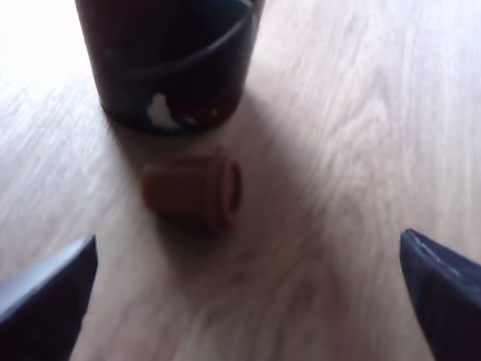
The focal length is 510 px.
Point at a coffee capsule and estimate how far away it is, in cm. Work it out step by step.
Location: (192, 189)
Edge pixels: (146, 205), (241, 184)
Size in the image = √((241 - 146)² + (205 - 184)²) = 97 px
Actual size ≈ 3.6 cm
Distance from the camera = focal length × actual size / size in the image = 510 × 3.6 / 97 = 18.9 cm
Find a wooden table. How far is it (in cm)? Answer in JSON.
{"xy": [389, 89], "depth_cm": 26.0}
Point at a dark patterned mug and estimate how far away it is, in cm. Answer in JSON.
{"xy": [168, 5], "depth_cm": 16.9}
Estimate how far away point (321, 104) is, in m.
0.247
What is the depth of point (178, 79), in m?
0.197
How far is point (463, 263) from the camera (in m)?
0.108
